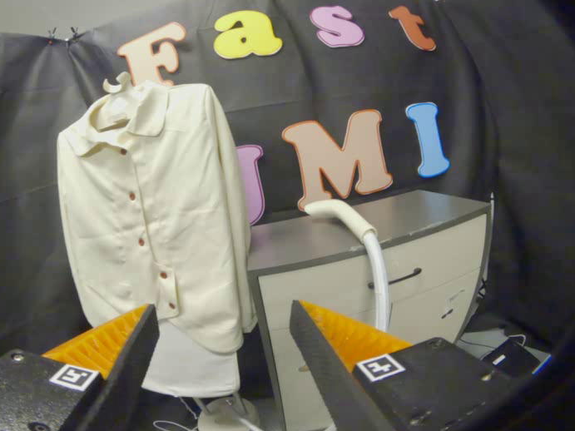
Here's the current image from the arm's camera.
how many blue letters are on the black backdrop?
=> There is one blue letter.
How far into the scene is the grey-topped cabinet at pixel 418,277, counting from the camera? Use a full sentence.
=> Relative to the camera, the grey-topped cabinet at pixel 418,277 sits at a depth of 49.4 centimeters.
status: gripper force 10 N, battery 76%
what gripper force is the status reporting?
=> 10 N
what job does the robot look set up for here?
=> Looks like handling or steaming the hanging garment, using the white hose-like tool on the cabinet.
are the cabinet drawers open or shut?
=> shut
